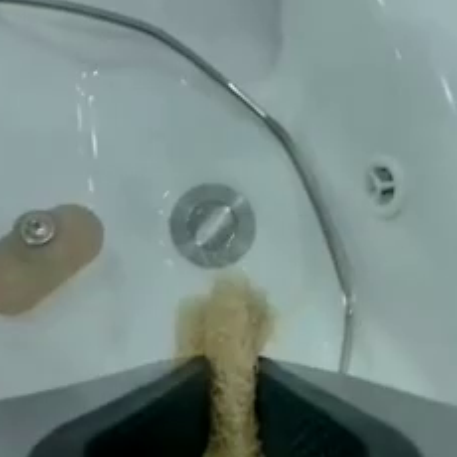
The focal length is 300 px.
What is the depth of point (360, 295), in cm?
14.9
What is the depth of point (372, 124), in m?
0.134
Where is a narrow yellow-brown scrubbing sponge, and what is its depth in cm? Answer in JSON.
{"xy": [227, 352], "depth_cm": 10.4}
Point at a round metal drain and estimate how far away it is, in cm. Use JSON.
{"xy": [211, 225], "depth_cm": 20.8}
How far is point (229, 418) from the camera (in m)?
0.093
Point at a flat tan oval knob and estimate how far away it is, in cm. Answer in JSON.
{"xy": [38, 257], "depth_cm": 11.9}
